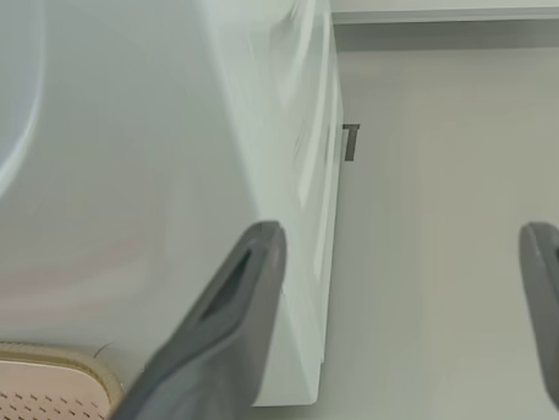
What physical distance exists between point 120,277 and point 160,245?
0.046 meters

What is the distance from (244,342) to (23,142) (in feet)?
0.996

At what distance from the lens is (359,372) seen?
575 millimetres

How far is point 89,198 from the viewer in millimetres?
375

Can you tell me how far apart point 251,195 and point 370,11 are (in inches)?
26.72

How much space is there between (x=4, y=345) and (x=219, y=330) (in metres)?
0.441

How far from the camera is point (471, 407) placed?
20.55 inches

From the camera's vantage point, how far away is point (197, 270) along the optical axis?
412mm

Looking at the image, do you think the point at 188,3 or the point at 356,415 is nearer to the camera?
the point at 188,3

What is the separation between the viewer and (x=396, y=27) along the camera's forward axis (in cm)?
112.8

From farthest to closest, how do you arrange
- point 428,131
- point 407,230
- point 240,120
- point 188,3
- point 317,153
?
point 428,131, point 407,230, point 317,153, point 240,120, point 188,3

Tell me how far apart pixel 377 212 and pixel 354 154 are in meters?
0.131

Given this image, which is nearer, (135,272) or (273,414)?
(135,272)

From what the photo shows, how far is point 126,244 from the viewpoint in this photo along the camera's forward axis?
1.312ft

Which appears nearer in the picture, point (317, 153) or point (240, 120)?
point (240, 120)

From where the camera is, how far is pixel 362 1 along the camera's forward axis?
939 millimetres

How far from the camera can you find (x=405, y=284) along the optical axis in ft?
2.119

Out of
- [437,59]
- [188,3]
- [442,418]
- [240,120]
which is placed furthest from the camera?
[437,59]

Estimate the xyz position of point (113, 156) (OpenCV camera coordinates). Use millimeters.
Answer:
(-91, -30, 352)

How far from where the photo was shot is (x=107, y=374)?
431 millimetres

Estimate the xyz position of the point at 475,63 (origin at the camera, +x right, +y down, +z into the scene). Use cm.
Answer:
(33.0, -25.2, 98.1)

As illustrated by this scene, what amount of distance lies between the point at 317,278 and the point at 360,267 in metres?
0.127

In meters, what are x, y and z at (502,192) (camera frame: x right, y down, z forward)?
(0.283, -0.024, 0.730)
